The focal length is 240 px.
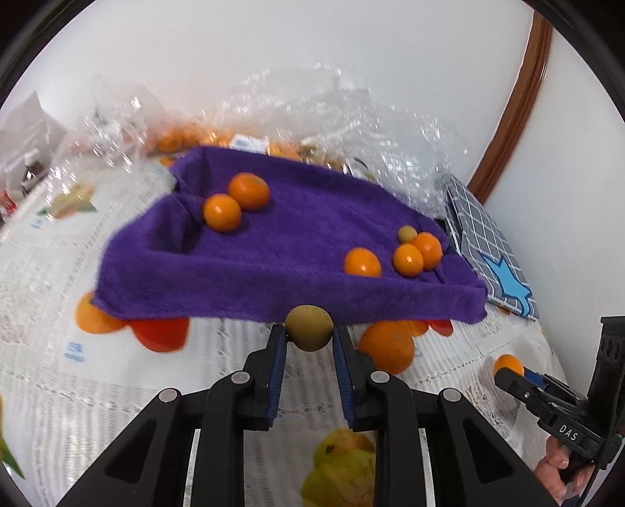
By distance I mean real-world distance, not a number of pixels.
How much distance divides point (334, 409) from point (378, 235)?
209mm

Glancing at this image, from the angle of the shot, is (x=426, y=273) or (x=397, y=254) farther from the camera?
(x=426, y=273)

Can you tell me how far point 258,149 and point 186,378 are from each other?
1.036ft

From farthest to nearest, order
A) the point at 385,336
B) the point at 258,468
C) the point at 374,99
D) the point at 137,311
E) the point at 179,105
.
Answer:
the point at 374,99
the point at 179,105
the point at 385,336
the point at 137,311
the point at 258,468

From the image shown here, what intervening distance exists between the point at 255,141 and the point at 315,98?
0.463 feet

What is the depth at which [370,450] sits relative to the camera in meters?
0.110

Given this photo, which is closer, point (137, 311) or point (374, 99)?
point (137, 311)

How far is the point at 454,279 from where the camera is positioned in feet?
0.848

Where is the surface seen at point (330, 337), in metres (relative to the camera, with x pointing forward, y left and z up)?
(0.125, -0.011, -0.035)

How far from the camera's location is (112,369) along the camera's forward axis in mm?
92

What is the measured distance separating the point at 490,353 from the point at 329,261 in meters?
0.218

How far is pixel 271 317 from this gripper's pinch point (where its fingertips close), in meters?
0.035

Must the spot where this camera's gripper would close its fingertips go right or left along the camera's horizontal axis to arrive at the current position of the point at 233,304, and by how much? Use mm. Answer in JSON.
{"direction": "left", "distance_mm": 47}

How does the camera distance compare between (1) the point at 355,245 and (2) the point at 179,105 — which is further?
(2) the point at 179,105

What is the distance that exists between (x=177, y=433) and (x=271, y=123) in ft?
1.346

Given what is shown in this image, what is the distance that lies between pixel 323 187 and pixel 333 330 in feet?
0.801

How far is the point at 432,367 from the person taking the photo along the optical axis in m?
0.172

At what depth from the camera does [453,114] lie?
0.429 meters

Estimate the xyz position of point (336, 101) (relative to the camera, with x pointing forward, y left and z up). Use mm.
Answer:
(351, -49, 303)

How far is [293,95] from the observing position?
1.079ft

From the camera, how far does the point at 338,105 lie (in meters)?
0.353

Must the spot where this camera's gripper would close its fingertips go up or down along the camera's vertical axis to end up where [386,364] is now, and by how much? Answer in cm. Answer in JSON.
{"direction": "down", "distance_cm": 2.4}

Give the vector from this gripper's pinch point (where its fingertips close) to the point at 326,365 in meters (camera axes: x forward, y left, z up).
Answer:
(0.018, -0.012, -0.027)

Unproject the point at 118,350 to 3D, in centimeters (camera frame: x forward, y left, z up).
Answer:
(10.0, 11.0, -4.6)

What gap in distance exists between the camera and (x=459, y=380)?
0.556ft

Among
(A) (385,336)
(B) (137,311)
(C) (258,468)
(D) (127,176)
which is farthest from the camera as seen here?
(D) (127,176)

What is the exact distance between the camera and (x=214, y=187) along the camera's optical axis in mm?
241
